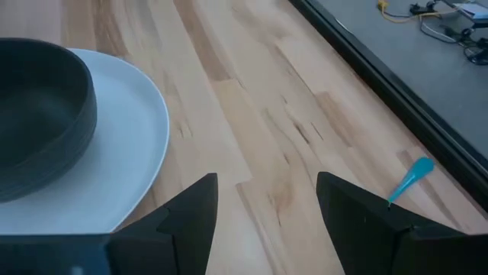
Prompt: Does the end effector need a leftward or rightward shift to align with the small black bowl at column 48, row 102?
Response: Left.

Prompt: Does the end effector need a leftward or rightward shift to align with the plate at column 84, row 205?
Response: Left.

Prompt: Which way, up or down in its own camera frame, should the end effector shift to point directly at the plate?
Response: Down.

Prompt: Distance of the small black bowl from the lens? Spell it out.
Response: Twenty-four centimetres.

